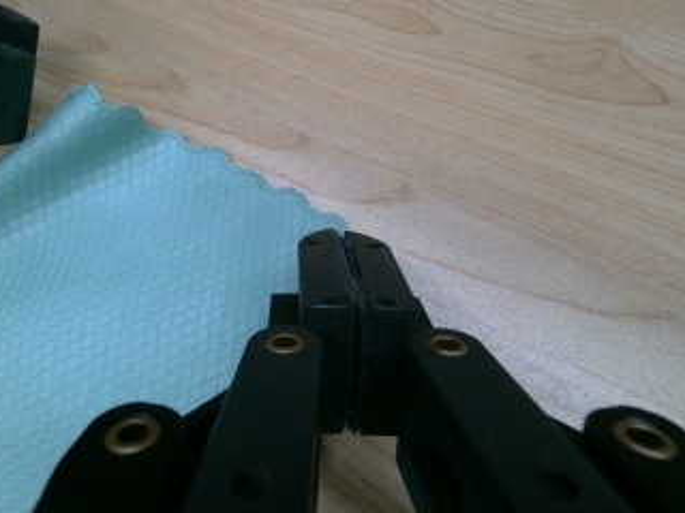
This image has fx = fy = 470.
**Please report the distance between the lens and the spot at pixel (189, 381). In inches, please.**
The spot at pixel (189, 381) sits about 4.0 inches away.

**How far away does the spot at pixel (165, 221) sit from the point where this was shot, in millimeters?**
Close to 124 millimeters.

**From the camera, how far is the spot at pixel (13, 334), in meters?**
I'd say 0.111 meters.

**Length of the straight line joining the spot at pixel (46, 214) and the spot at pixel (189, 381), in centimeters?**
About 6.9 centimeters apart.

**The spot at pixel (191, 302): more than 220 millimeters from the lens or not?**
no

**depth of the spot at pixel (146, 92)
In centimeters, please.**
Looks like 14.4 centimeters.

